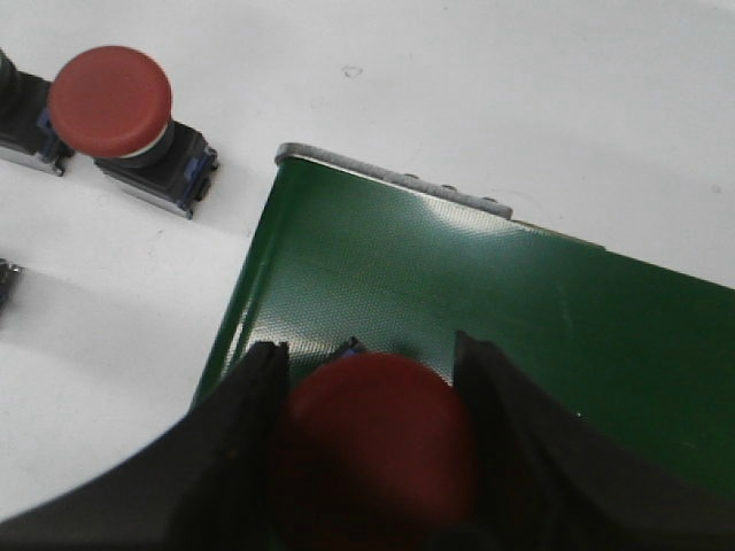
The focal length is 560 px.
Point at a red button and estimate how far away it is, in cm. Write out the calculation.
Pixel: (110, 94)
Endpoints: (48, 101), (171, 101)
Size in the image = 171 - 48 = 123 px
Real size ≈ 3.8 cm
Distance = focal length × real size / size in the image = 560 × 3.8 / 123 = 17.3 cm
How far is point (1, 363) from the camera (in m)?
0.23
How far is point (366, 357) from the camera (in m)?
0.11
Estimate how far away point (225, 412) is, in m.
0.09
